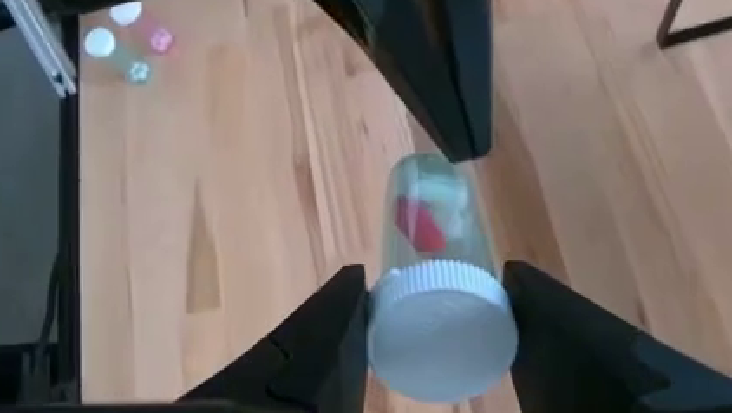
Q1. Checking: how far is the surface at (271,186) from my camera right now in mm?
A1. 476 millimeters

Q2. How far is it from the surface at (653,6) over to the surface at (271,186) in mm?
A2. 339 millimeters

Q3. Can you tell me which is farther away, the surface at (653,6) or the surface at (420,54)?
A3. The surface at (653,6)

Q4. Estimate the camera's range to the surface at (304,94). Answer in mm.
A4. 491 millimeters

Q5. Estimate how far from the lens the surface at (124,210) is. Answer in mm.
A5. 509 millimeters

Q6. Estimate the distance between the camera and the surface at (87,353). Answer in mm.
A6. 480 millimeters

